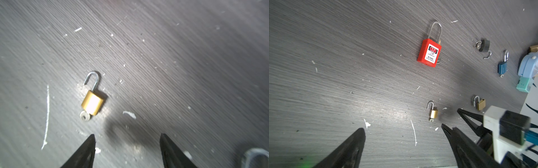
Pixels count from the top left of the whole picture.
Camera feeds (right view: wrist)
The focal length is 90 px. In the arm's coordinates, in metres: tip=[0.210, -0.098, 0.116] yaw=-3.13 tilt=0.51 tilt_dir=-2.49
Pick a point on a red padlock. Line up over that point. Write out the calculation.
Red padlock: at (429, 54)
Going straight down, the gripper lands at: (384, 98)
Error right in the picture ≈ 0.091 m
Error up in the picture ≈ 0.081 m
Picture right, in the arm's axes = (cos(yaw), sin(yaw)) = (cos(-3.13), sin(-3.13)) = (-1.000, -0.012)
Picture up, in the arm's axes = (-sin(yaw), cos(yaw)) = (0.012, -1.000)
Move = error right * picture right + error up * picture up = 0.091 * (-1.000, -0.012) + 0.081 * (0.012, -1.000) = (-0.090, -0.082) m
New position = tip + move = (0.210, -0.098) + (-0.090, -0.082) = (0.120, -0.180) m
Distance to move = sqrt((-0.090)^2 + (-0.082)^2) = 0.122 m
Lined up before the move (within 0.02 m)? 0.122 >= 0.02, so no
